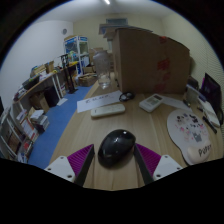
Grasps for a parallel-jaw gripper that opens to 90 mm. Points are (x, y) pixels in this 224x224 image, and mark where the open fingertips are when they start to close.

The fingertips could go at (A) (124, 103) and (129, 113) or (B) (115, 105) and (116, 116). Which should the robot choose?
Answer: B

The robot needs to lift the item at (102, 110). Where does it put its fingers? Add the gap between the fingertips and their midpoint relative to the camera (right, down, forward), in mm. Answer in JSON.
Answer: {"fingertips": [[106, 105], [112, 119]], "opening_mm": 84, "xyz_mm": [-10, -1, 314]}

